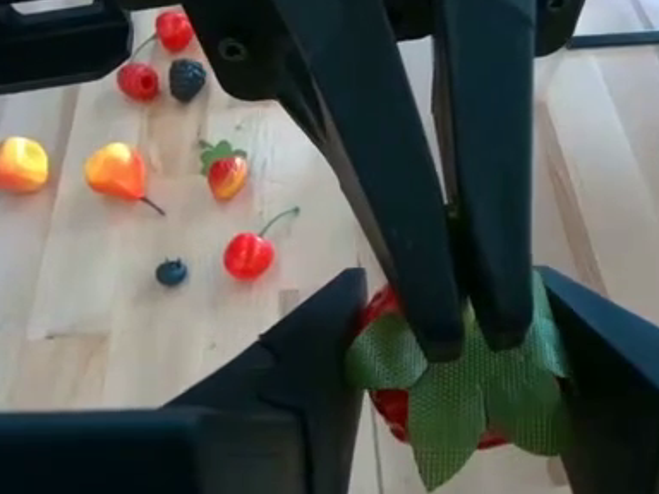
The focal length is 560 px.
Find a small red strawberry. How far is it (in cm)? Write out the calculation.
Position in the image: (459, 400)
Edge pixels: (375, 405), (563, 351)
Size in pixels = sqrt((563 - 375)^2 + (405 - 351)^2) = 196 px
Actual size ≈ 2.8 cm
Distance from the camera = focal length * actual size / size in pixels = 560 * 2.8 / 196 = 8.0 cm
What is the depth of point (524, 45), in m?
0.067
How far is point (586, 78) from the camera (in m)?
0.374
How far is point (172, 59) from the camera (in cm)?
38.3
